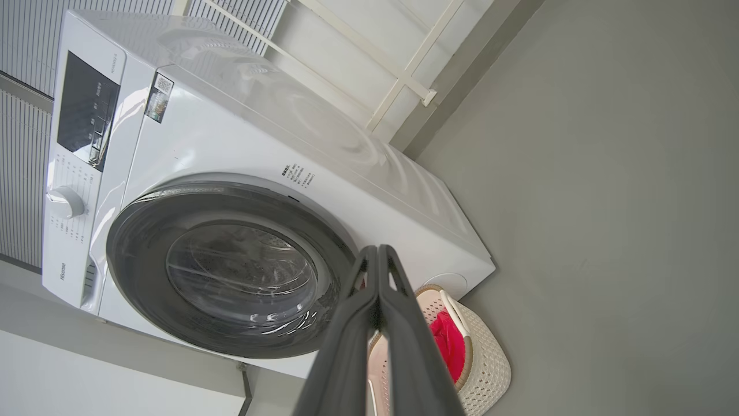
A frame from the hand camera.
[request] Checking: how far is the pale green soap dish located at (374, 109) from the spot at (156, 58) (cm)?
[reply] I can't find the pale green soap dish in this picture.
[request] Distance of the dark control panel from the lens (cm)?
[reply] 40.8 cm, roughly.
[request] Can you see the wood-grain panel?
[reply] No
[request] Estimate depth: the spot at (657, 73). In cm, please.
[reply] Roughly 49.1 cm.
